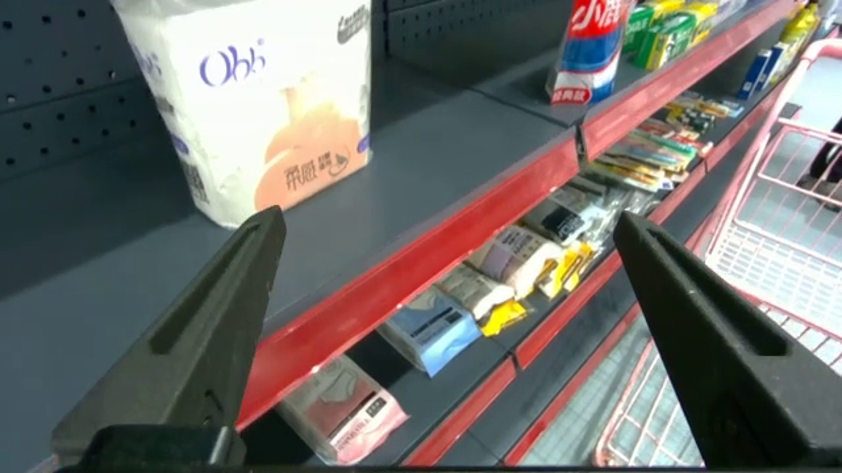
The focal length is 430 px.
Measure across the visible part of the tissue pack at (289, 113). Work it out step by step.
Real size ≈ 15.2 cm
Edges: (161, 113), (367, 113)
Apparent size = 367 - 161 = 206 px
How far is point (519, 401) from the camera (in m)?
1.099
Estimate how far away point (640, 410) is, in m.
1.189
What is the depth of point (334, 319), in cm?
30.4
